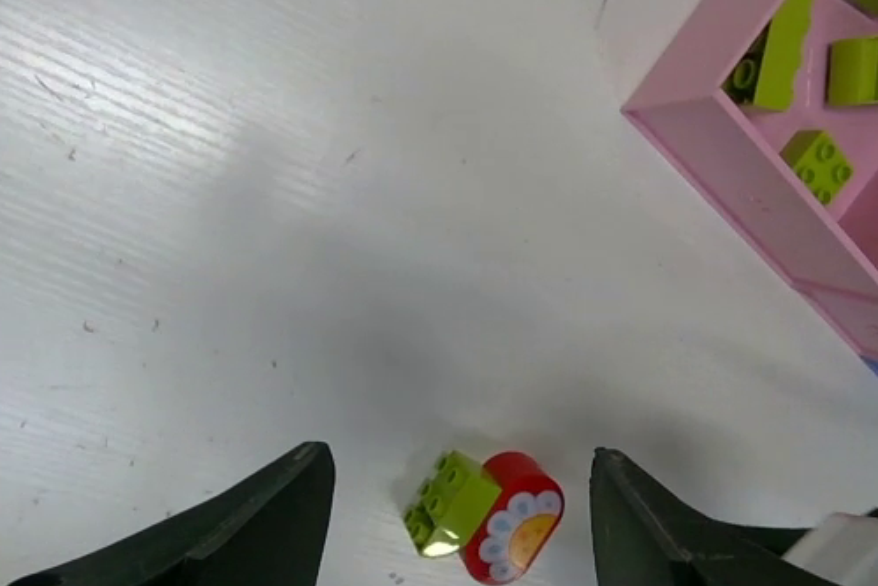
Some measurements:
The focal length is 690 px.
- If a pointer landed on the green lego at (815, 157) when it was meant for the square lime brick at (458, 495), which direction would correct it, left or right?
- left
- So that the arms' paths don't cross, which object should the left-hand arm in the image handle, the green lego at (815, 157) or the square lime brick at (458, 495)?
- the square lime brick
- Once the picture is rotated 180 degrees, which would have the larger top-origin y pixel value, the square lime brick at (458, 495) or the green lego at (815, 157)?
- the green lego
